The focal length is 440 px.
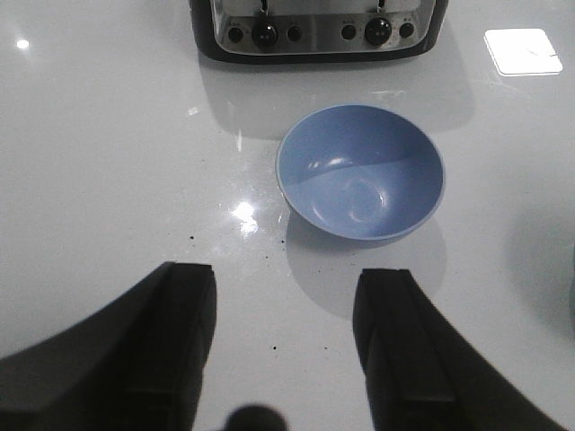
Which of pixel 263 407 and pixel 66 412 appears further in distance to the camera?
pixel 263 407

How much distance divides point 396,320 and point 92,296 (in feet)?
1.04

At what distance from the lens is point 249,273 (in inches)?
14.18

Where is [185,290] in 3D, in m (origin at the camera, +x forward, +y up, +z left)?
(0.103, -0.022, 0.024)

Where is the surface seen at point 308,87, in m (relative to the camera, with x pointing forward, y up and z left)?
(0.474, 0.116, -0.022)

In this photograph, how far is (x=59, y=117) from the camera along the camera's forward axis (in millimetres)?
450

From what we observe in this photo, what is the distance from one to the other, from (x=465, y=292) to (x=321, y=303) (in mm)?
116

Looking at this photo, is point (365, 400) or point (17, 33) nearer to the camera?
point (365, 400)

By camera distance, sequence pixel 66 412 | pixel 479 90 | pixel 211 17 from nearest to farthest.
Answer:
pixel 66 412, pixel 211 17, pixel 479 90

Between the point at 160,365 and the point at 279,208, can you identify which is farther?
the point at 279,208

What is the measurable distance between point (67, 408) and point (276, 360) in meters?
0.28

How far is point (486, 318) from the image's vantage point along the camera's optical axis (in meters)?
0.34

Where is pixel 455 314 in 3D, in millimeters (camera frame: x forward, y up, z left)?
(343, -92, -129)

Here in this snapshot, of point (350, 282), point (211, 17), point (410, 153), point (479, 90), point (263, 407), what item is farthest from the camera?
point (479, 90)

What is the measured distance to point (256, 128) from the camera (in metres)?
0.44

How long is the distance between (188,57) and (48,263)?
26.3 cm

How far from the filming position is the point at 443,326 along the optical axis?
0.298 feet

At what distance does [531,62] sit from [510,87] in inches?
2.01

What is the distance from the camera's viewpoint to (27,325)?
13.27 inches

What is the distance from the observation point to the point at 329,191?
39.8cm

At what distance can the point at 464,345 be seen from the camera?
8.5 centimetres

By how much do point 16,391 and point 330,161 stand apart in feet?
1.17

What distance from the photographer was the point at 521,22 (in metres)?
0.53
